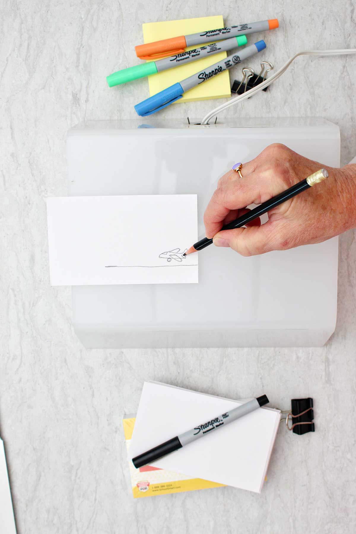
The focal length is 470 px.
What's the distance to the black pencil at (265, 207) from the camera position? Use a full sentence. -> The depth of the black pencil at (265, 207) is 32.9 centimetres.
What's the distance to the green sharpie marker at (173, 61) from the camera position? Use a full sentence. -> The depth of the green sharpie marker at (173, 61) is 44.1 centimetres.
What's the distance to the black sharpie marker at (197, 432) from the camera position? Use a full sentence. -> The depth of the black sharpie marker at (197, 432) is 44.6 centimetres.
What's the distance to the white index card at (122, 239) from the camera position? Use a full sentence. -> The depth of the white index card at (122, 239) is 40.7 centimetres.
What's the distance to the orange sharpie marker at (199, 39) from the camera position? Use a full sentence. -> The depth of the orange sharpie marker at (199, 39) is 44.1 centimetres.
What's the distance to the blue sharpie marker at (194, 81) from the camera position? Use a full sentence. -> The depth of the blue sharpie marker at (194, 81) is 44.1 centimetres.
